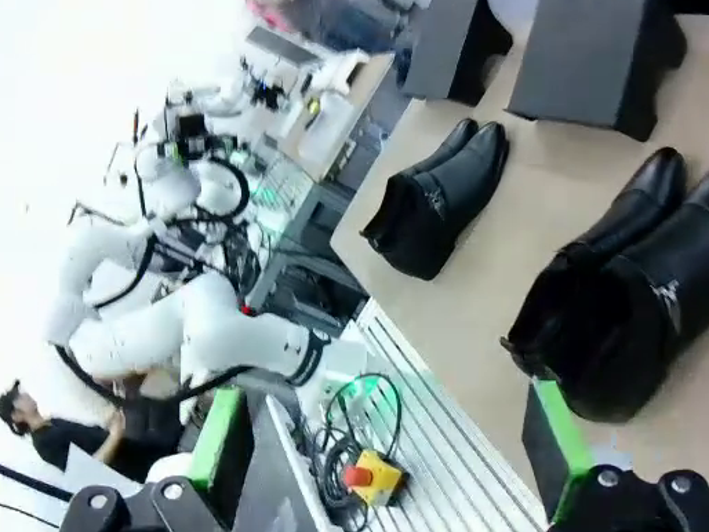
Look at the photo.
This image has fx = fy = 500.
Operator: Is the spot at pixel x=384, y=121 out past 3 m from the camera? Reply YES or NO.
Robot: NO
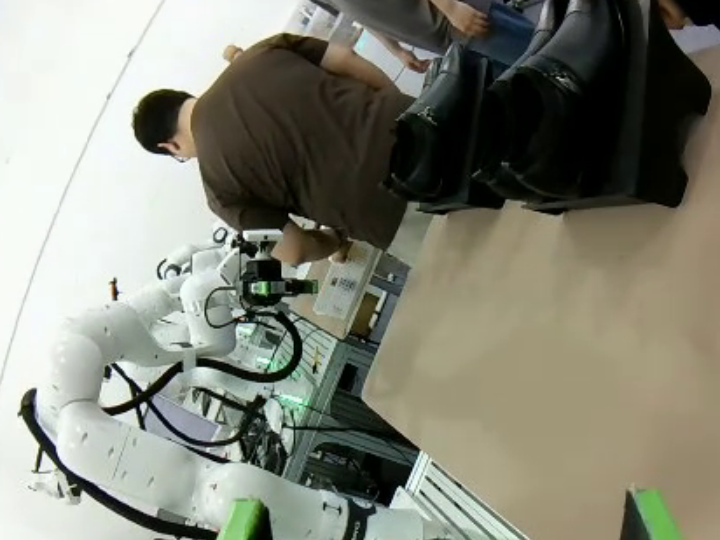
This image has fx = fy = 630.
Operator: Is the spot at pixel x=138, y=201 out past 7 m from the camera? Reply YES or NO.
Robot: NO
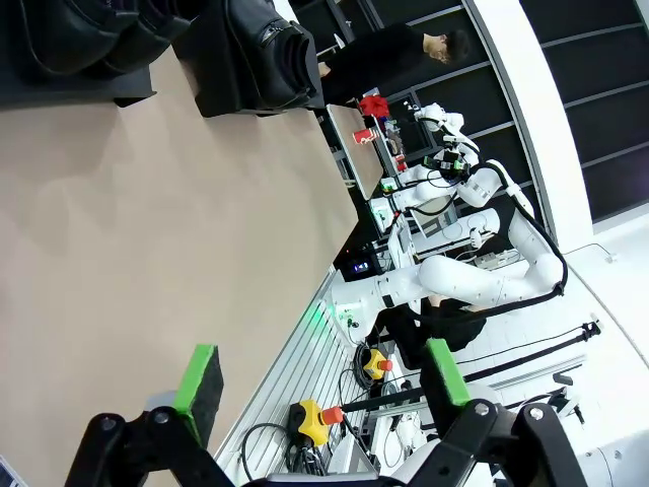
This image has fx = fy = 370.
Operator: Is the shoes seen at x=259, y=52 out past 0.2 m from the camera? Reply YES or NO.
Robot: YES
